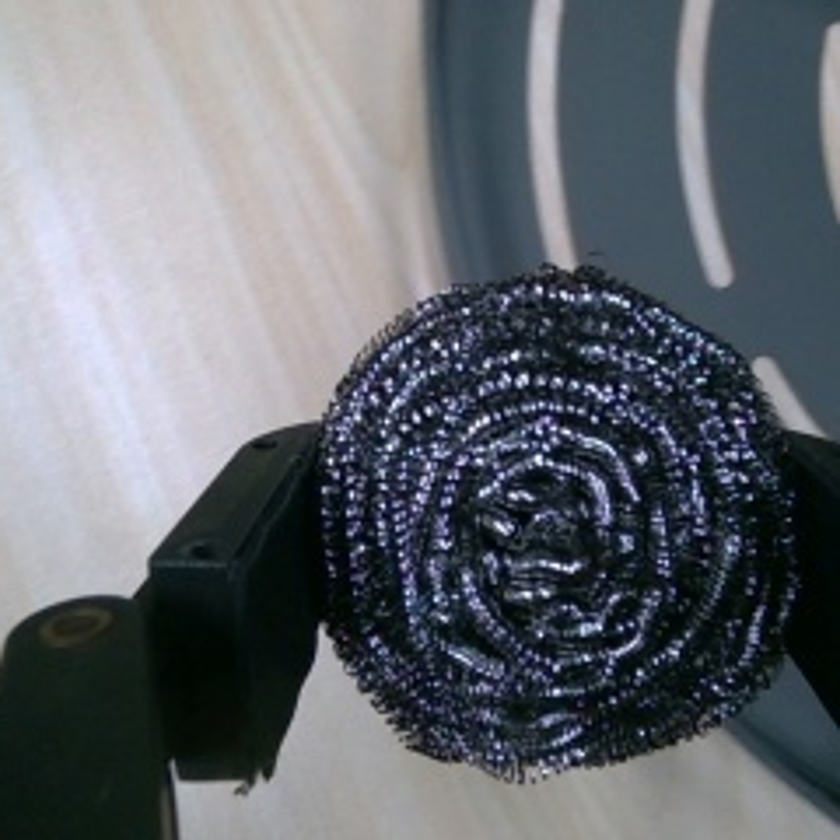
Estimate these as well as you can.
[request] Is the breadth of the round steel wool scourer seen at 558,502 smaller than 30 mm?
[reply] No
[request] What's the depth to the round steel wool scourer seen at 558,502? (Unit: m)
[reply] 0.08 m
